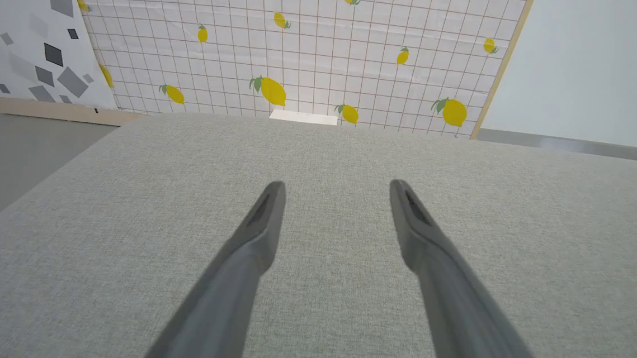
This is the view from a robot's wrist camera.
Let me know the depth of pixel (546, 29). Its depth is about 837 mm.
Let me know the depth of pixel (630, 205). Its depth is about 277 mm.
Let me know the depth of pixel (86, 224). Its depth is about 230 mm.
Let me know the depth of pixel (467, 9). Its depth is about 693 mm.
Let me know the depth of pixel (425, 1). Its depth is about 693 mm.
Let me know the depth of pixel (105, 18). Its depth is about 799 mm.
